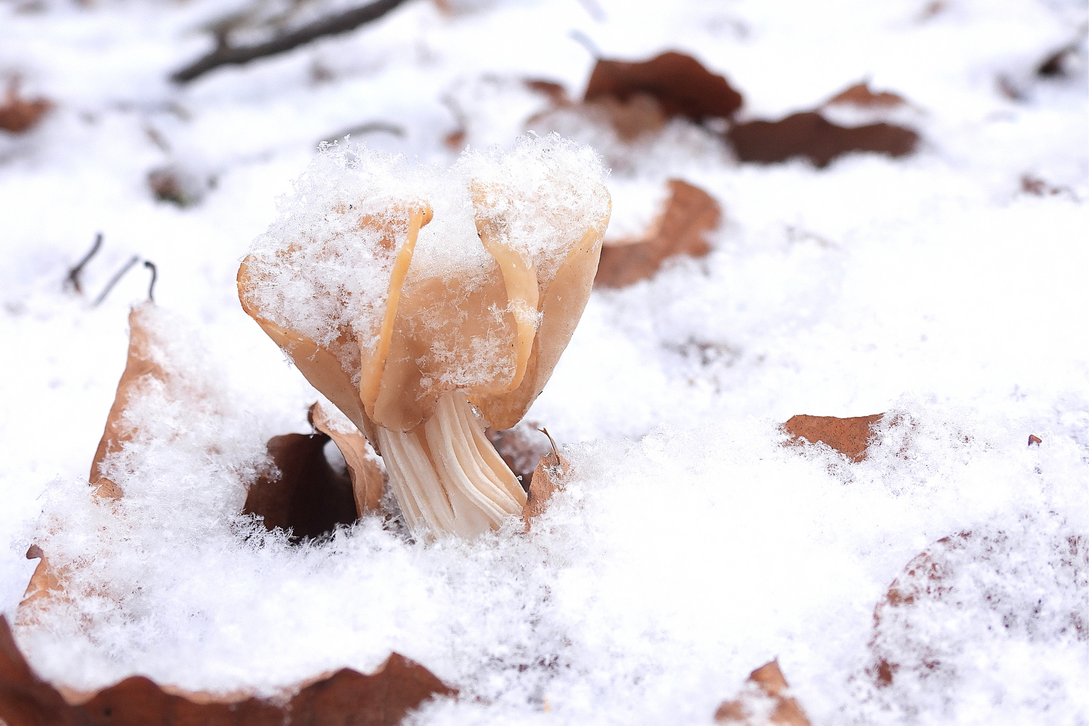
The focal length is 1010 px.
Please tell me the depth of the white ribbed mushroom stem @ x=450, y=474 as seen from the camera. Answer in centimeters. About 15.2 cm
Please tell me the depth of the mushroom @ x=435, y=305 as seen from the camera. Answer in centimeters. About 14.2 cm
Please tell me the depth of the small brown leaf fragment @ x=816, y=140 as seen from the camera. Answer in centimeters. About 27.3 cm
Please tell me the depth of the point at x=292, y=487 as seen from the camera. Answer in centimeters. About 16.8 cm
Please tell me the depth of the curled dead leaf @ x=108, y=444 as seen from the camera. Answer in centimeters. About 16.4 cm
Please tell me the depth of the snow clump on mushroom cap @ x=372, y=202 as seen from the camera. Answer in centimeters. About 13.9 cm
